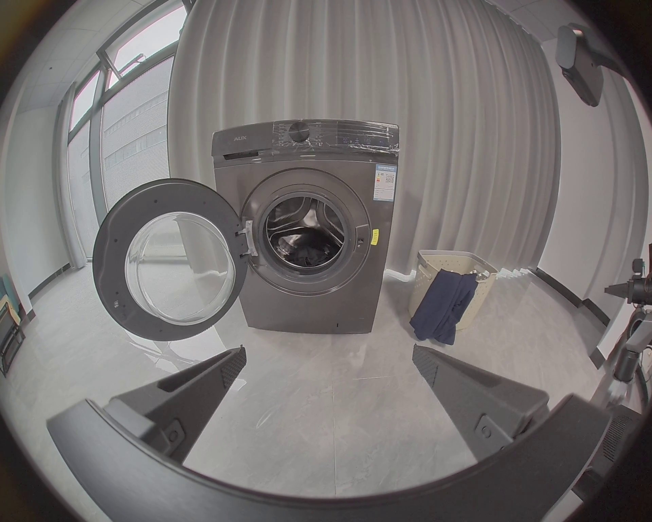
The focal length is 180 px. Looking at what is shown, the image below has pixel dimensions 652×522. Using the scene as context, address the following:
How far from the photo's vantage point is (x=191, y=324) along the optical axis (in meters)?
0.394

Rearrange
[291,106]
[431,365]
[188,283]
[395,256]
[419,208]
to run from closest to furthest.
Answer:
[431,365], [188,283], [291,106], [419,208], [395,256]

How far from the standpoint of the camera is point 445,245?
115.8 centimetres

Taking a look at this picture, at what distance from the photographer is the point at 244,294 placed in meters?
0.692

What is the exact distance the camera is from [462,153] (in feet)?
2.860

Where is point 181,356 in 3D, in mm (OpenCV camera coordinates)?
(-650, 433, 590)

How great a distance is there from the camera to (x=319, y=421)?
0.441 metres

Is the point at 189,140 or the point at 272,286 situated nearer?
the point at 272,286

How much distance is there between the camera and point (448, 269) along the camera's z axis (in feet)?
2.825

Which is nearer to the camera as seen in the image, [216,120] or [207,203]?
[207,203]

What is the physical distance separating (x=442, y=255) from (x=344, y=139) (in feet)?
2.486

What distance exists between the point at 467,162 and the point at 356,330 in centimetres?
128.3

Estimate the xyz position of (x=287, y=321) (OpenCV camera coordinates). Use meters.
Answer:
(-0.171, 0.272, 0.749)

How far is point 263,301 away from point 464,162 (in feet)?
4.804

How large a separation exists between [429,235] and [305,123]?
1.090 meters

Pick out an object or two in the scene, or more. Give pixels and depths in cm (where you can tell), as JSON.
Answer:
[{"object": "dark blue garment", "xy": [442, 305], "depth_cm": 62.6}, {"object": "beige laundry basket", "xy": [468, 262], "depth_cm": 82.0}, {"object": "grey washing machine", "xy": [340, 238]}, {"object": "drum", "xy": [305, 233]}, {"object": "tripod stand", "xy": [631, 320]}]

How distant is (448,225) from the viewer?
1089mm

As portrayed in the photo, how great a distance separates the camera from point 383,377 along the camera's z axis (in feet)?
1.907
